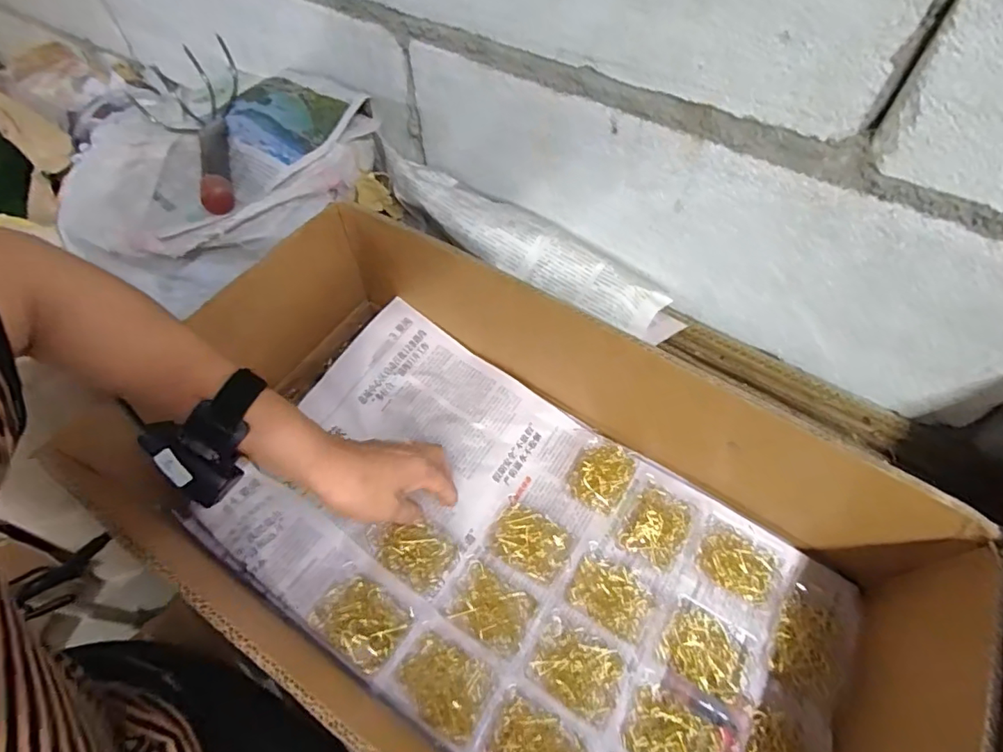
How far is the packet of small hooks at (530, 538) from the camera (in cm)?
47.6
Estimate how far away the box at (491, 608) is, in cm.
44.7
